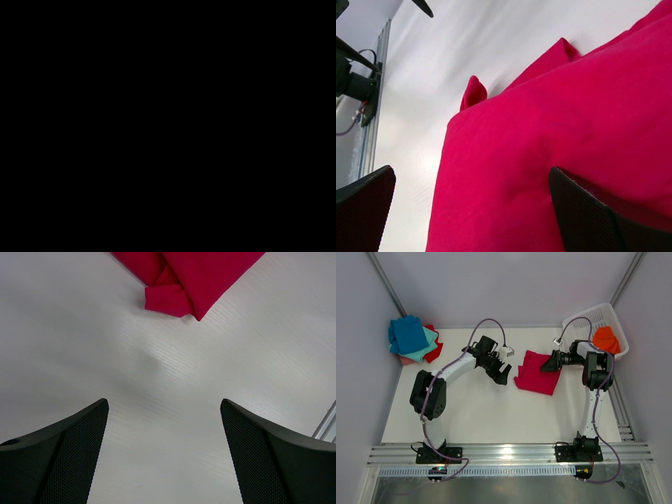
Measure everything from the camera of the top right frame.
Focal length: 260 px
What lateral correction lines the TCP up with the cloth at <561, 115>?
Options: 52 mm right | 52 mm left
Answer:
52 mm right
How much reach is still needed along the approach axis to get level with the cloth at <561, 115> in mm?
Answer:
25 mm
